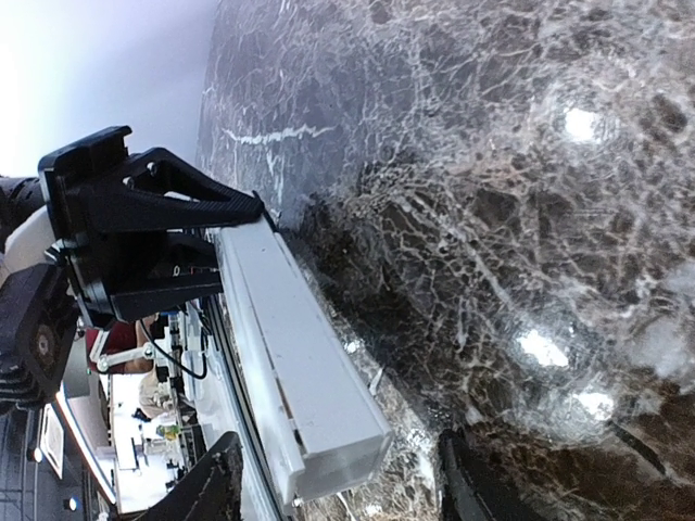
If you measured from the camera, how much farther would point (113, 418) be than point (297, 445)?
About 295.7 cm.
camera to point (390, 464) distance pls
About 11.9 cm.
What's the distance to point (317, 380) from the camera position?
About 9.1 cm.
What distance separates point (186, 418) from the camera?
About 330.2 cm.
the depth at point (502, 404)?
About 7.8 cm.
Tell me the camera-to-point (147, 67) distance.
About 53.6 cm.
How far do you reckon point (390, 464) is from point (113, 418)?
About 397.7 cm.
